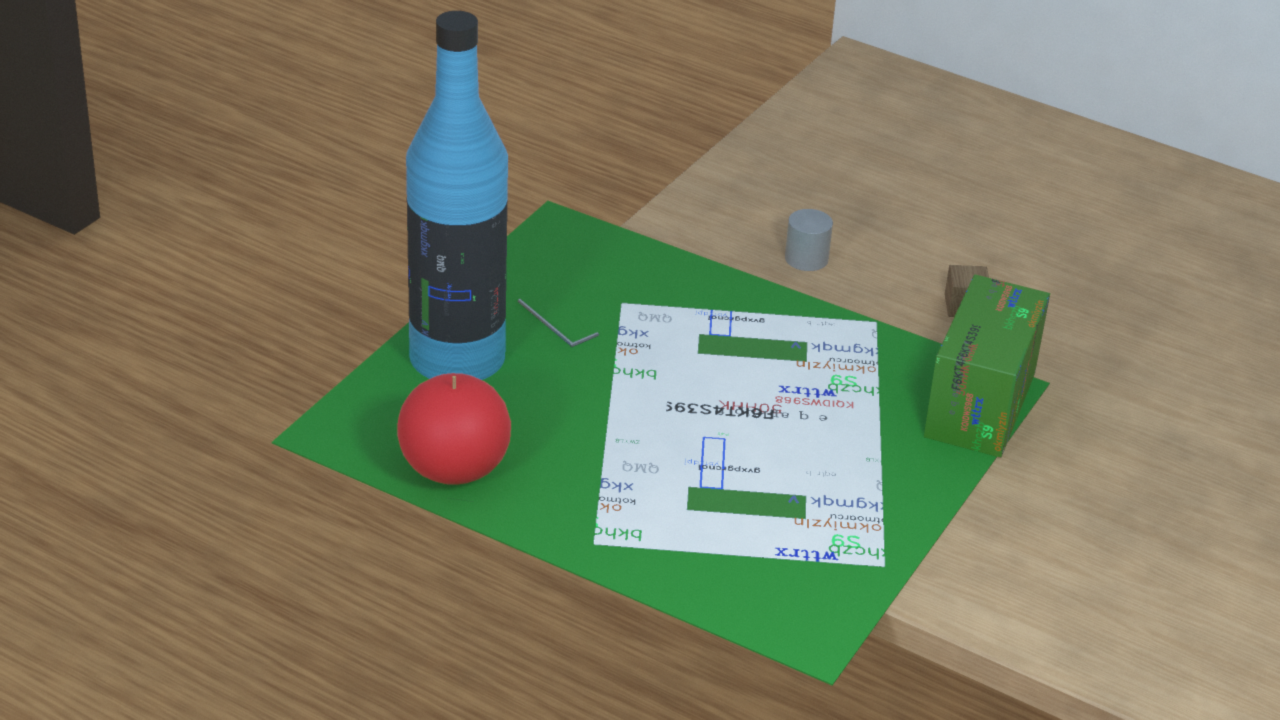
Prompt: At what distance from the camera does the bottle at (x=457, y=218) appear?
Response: 5.6ft.

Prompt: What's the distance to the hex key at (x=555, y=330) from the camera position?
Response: 6.1ft.

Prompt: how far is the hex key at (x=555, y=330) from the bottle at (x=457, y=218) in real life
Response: 0.6ft.

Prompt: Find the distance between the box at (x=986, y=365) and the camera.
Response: 5.6ft.

